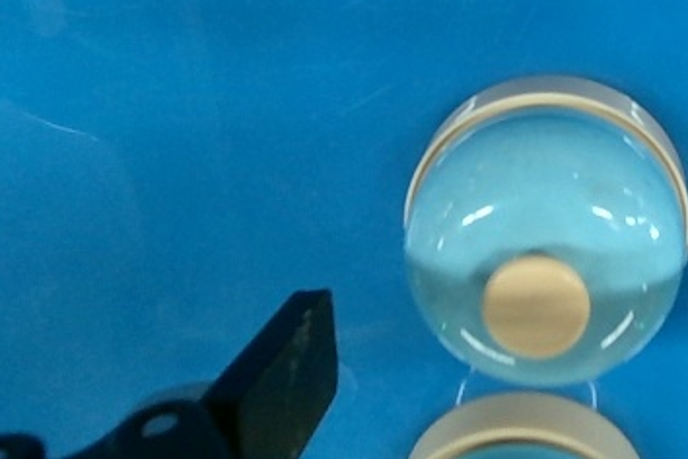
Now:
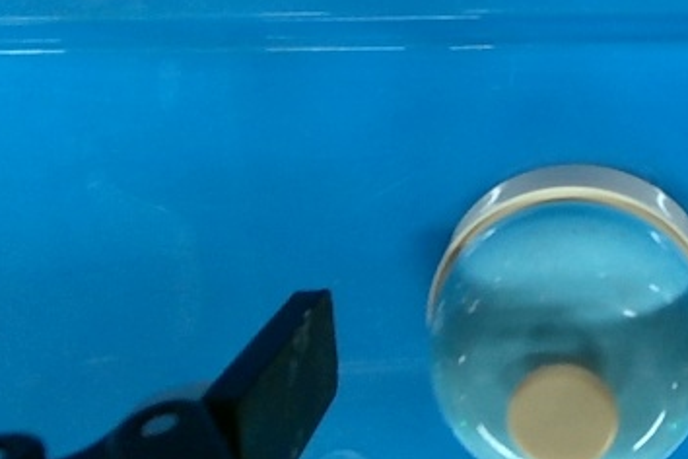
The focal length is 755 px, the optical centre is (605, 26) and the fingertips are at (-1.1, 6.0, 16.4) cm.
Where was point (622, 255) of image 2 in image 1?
[596, 158]
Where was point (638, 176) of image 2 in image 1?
[612, 86]
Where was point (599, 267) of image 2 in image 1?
[573, 169]
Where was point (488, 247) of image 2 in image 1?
[463, 151]
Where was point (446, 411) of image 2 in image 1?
[425, 313]
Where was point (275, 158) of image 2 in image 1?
[244, 72]
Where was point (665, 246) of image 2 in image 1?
[637, 150]
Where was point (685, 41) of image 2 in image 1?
out of view
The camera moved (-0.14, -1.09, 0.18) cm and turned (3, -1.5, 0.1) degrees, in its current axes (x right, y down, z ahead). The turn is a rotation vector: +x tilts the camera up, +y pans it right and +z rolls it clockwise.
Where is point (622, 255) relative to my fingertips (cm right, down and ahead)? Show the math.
In image 1: (596, 158)
Lens distortion: small
Corrected for the turn = (596, 158) rotated by (-3, 1.5, -0.1) degrees = (616, 199)
Shift in y = 199 − 255 = -56 px
Pixels from centre = 199 − 26 = 173 px
Depth = (focal length × move down − pixels from centre × move ahead) / shift = (755 × (-1.09) − 173 × 0.18) / (-56) = (-822.95 − 31.14) / (-56) = -854.09 / (-56) = 15.3 cm
Right of the camera = (x − centre x) × depth / focal length = (622 − 605) × 15.3 / 755 = 0.3 cm
Down from the camera = (y − centre y) × depth / focal length = (255 − 26) × 15.3 / 755 = 4.6 cm
Offset = (right, down, depth) − fingertips = (0.3, 4.6, 15.3) − (-1.1, 6.0, 16.4) = (1.4, -1.4, -1.1) cm
If I closed now, would that point be between the fingertips? maybe
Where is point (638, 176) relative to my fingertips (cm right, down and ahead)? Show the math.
In image 1: (612, 86)
Lens distortion: small
Corrected for the turn = (612, 86) rotated by (-3, 1.5, -0.1) degrees = (632, 126)
Shift in y = 126 − 176 = -50 px
Pixels from centre = 126 − 26 = 100 px
Depth = (focal length × move down − pixels from centre × move ahead) / shift = (755 × (-1.09) − 100 × 0.18) / (-50) = (-822.95 − 18) / (-50) = -840.95 / (-50) = 16.8 cm
Right of the camera = (x − centre x) × depth / focal length = (638 − 605) × 16.8 / 755 = 0.7 cm
Down from the camera = (y − centre y) × depth / focal length = (176 − 26) × 16.8 / 755 = 3.3 cm
Offset = (right, down, depth) − fingertips = (0.7, 3.3, 16.8) − (-1.1, 6.0, 16.4) = (1.8, -2.7, 0.4) cm
If I closed now, would that point be between the fingertips? no
